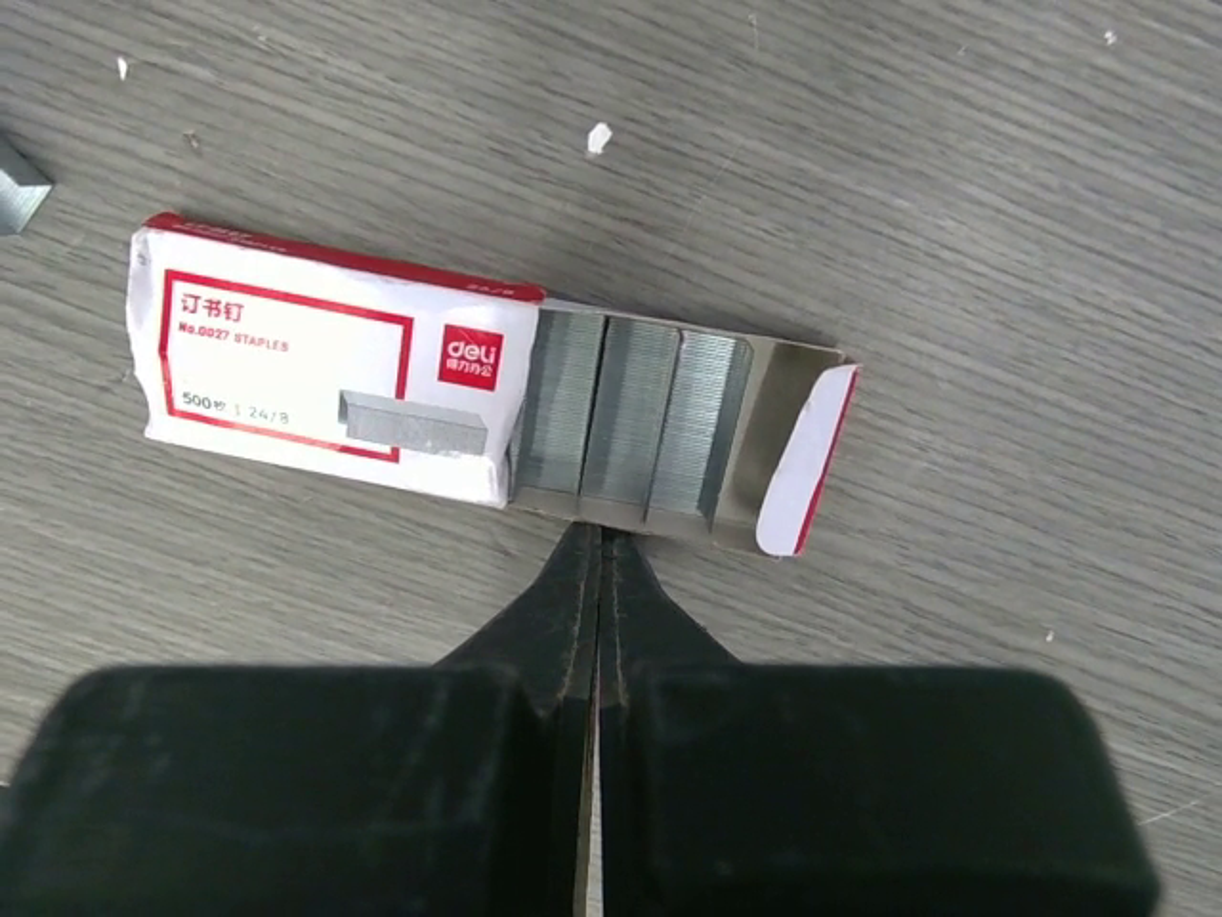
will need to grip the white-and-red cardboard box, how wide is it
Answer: 1.5 inches
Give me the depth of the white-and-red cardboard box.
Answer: 5.0 inches
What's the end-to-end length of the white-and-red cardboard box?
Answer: 4.8 inches
